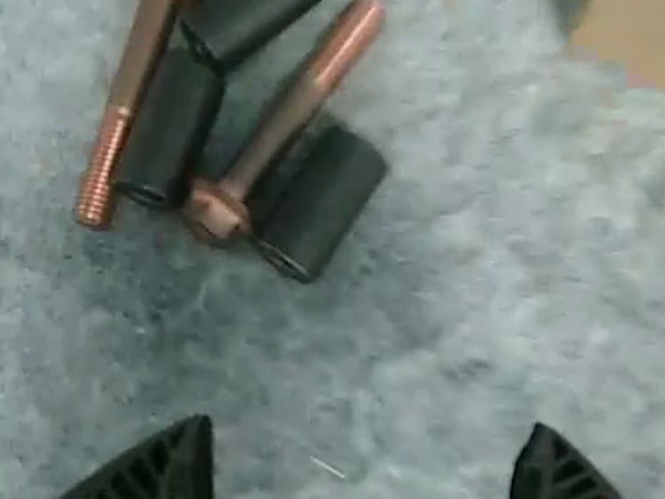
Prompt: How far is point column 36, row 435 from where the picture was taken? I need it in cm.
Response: 18.6 centimetres

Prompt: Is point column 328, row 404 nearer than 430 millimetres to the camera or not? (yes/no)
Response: yes

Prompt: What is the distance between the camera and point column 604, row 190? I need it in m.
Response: 0.199 metres

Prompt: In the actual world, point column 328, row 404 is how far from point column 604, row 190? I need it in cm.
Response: 8.3 centimetres

